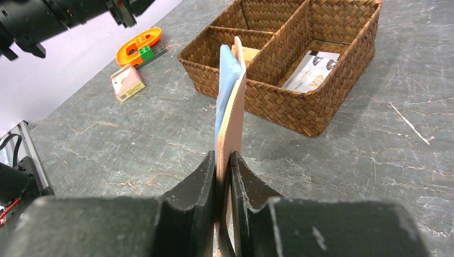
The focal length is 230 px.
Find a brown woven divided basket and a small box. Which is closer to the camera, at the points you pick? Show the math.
Brown woven divided basket: pixel (286, 28), depth ~ 34.3 cm
Small box: pixel (128, 84), depth ~ 53.1 cm
Comparison: 34.3 < 53.1
Closer to the camera: brown woven divided basket
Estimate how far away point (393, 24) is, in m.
0.373
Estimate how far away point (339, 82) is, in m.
0.277
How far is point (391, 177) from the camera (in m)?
0.244
